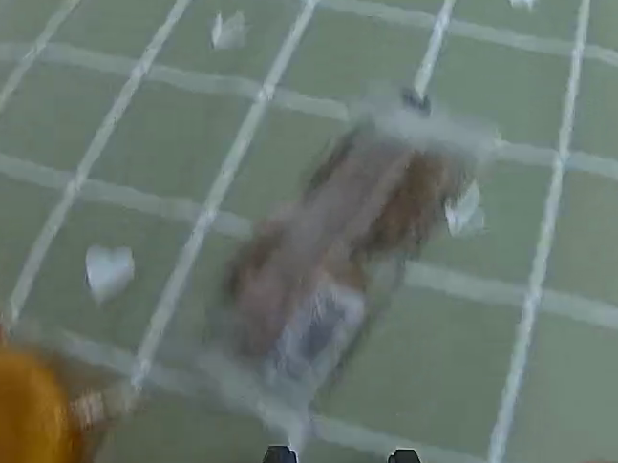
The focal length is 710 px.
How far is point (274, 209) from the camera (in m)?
0.208
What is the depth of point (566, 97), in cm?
22.0
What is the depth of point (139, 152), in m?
0.219
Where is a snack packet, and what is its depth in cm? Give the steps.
Pixel: (330, 263)
Endpoints: (292, 202), (398, 279)
Span in pixels = √((398 - 292)² + (279 - 202)²) = 131 px
True span ≈ 3.9 cm
Depth = focal length · true span / span in pixels = 710 · 3.9 / 131 = 21.1 cm
